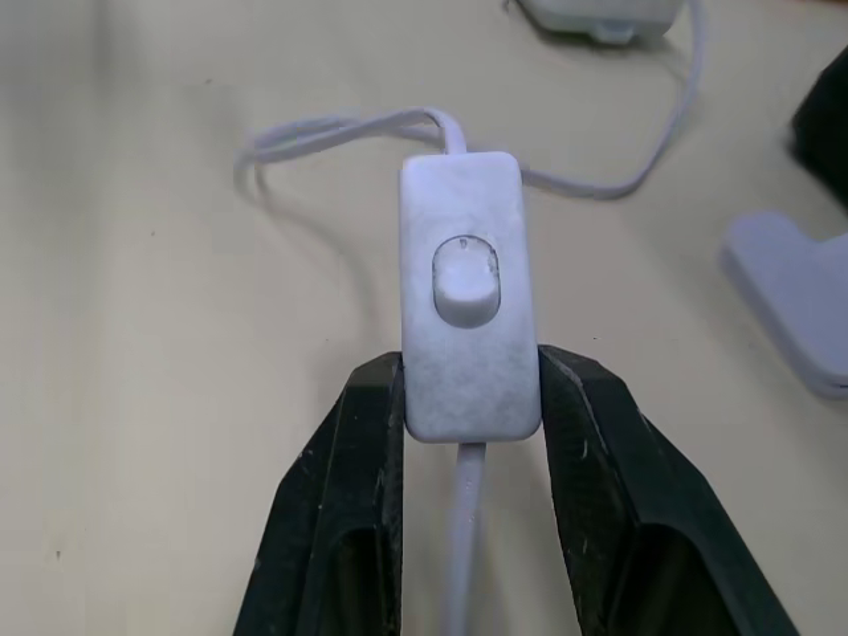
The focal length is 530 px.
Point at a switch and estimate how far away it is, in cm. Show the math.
Location: (460, 309)
Edges: (466, 235), (466, 327)
Apparent span = 327 - 235 = 92 px
Real span ≈ 1.7 cm
Distance = focal length · real span / apparent span = 530 · 1.7 / 92 = 9.8 cm
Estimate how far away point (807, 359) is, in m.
0.179
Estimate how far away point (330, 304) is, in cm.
17.1
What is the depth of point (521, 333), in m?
0.091
